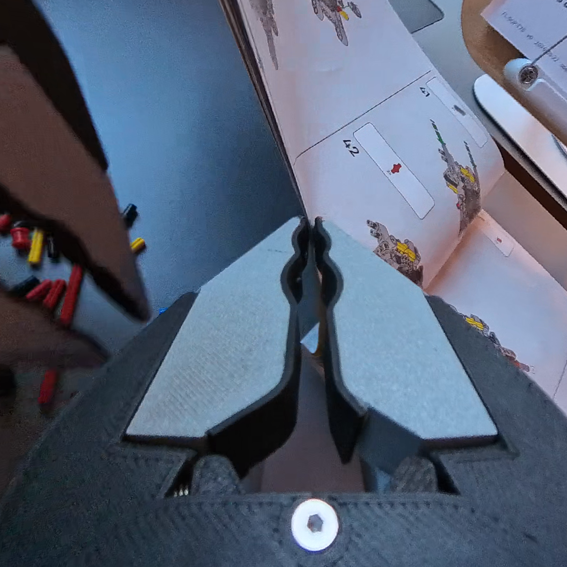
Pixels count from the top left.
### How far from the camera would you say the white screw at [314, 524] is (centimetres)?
Its depth is about 5 cm.

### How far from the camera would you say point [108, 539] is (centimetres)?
Its depth is about 5 cm.

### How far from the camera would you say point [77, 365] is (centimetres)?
Its depth is about 14 cm.

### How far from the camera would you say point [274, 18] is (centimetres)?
Its depth is about 14 cm.

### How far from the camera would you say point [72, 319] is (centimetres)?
Its depth is about 19 cm.

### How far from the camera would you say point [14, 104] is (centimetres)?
Its depth is about 10 cm.

